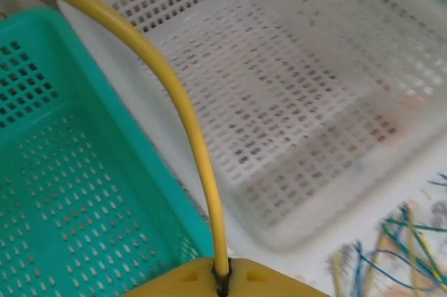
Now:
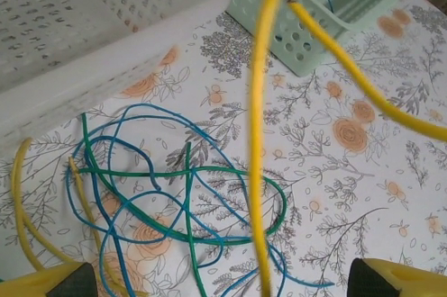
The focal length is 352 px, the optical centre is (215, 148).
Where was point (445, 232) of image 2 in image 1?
out of view
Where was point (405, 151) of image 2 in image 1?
out of view
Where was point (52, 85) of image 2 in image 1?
[400, 187]
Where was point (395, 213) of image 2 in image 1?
out of view
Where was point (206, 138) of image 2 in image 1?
out of view
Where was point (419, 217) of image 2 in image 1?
out of view
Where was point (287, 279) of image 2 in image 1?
out of view
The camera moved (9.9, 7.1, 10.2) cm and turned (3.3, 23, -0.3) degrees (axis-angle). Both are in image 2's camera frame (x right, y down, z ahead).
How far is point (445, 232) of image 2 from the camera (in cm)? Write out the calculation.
In image 1: out of view, so can't triangulate
Depth ≈ 32.7 cm
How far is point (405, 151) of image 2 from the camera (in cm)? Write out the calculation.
In image 1: out of view, so can't triangulate
Depth ≈ 36.3 cm
